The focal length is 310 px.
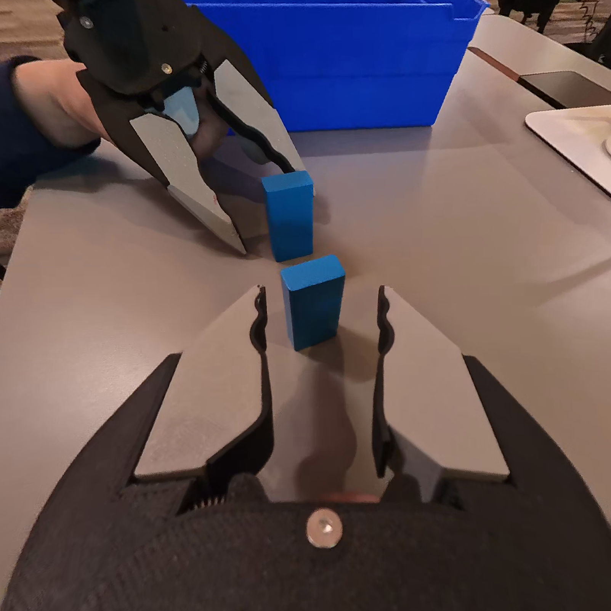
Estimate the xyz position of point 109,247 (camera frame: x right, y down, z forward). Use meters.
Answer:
(-0.147, -0.043, 0.244)

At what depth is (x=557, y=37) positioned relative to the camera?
2723 mm

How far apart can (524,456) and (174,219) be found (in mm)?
272

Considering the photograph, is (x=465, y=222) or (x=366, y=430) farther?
(x=465, y=222)

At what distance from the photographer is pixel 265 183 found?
7.46 inches

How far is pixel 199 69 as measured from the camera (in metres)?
0.216

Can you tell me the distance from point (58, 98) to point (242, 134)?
5.86 inches

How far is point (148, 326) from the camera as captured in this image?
20.3cm

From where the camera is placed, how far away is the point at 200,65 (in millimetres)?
215

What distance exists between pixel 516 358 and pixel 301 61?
0.300 meters

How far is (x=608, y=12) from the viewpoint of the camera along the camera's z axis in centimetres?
283.6

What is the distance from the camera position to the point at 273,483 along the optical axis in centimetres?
14.9

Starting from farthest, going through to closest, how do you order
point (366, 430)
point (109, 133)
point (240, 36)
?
point (240, 36) > point (109, 133) > point (366, 430)

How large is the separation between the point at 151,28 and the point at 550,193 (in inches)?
13.39

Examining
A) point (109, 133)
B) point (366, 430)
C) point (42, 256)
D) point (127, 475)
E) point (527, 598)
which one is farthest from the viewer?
point (42, 256)

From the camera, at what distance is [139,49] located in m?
0.196

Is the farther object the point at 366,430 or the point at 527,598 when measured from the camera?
the point at 366,430

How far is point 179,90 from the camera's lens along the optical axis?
22.1cm

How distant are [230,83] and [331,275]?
0.538 feet

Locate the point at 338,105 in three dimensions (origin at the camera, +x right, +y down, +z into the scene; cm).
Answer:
(3.6, -20.3, 31.9)

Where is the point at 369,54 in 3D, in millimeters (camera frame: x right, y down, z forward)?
(60, -226, 283)

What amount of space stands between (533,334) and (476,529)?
0.194m

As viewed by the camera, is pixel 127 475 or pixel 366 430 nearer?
pixel 127 475
